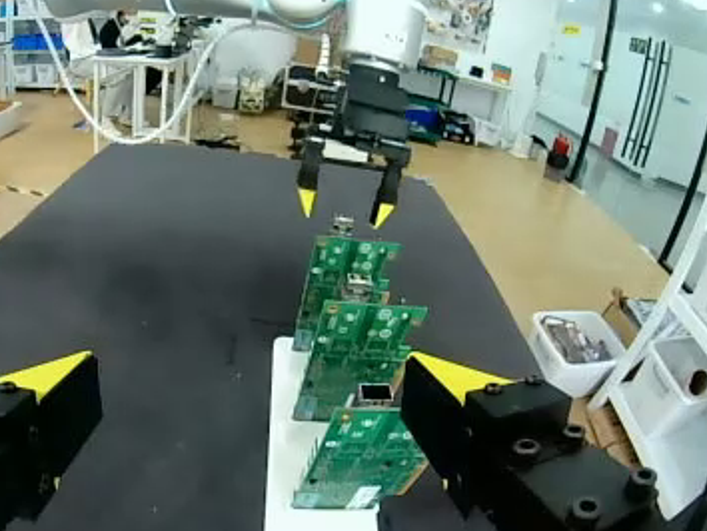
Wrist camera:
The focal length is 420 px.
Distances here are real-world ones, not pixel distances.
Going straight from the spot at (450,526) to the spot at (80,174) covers 723 millimetres.
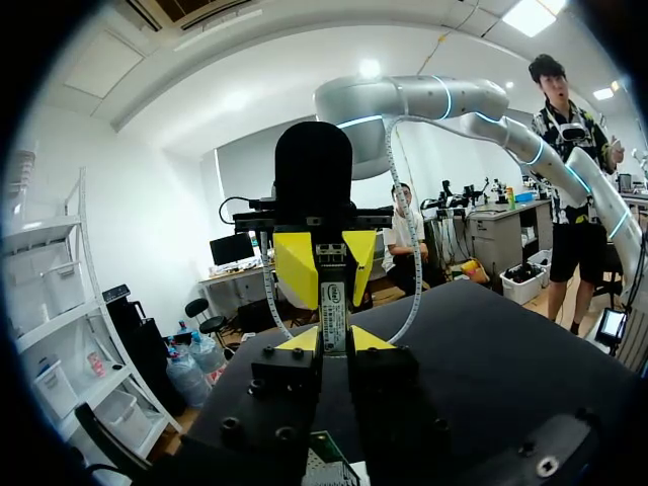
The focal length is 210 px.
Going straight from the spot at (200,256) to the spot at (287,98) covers 2311 millimetres.
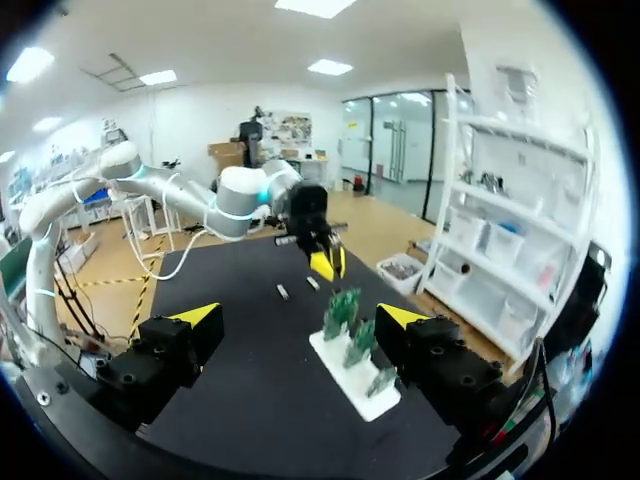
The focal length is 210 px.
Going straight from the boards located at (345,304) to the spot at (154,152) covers 4451 millimetres.
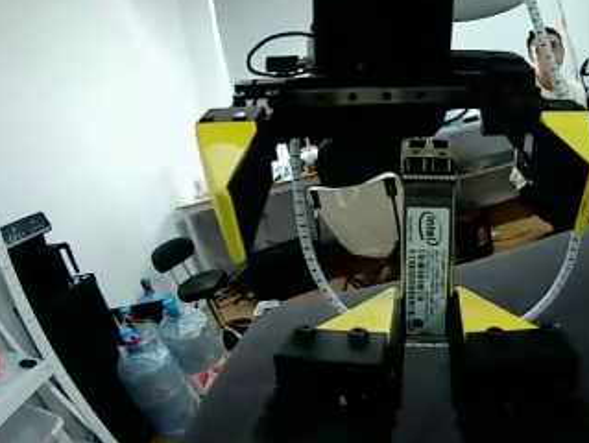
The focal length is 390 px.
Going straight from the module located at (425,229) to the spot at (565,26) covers 3001 millimetres.
